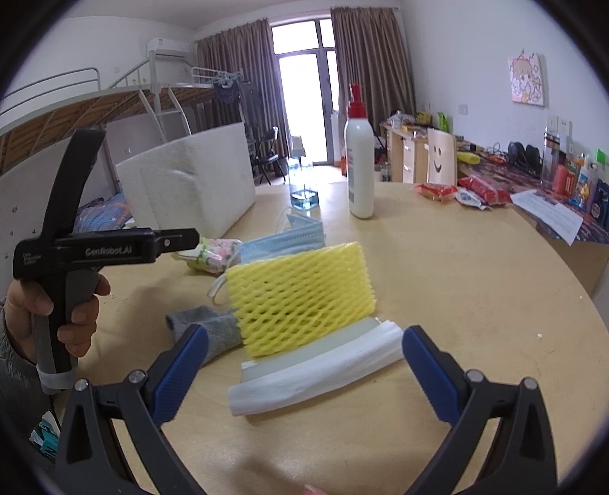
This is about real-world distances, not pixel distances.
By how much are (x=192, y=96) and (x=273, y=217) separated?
3023 mm

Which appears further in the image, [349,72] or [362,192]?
[349,72]

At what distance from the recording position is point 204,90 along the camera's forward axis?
81.26 inches

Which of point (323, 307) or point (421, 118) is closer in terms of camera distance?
point (323, 307)

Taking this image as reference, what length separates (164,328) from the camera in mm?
198

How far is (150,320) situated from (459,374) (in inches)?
10.58

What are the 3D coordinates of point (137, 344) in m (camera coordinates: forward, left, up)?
(0.181, 0.169, -0.086)

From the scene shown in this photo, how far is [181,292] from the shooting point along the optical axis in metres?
0.243

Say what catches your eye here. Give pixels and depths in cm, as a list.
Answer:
- white foam sheet [316, 375]: 12.4 cm

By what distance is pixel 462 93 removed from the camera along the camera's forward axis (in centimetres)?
120.9

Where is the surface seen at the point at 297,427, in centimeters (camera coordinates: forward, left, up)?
(12.1, 0.5, -10.6)

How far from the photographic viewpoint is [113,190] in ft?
6.128

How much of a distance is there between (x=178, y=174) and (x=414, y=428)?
1.159 feet

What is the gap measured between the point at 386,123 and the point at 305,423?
314.7cm

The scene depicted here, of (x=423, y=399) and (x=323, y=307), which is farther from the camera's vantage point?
(x=323, y=307)

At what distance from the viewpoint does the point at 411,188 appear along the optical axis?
43.5cm

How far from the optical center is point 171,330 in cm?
17.9

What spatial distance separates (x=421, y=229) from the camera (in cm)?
30.0
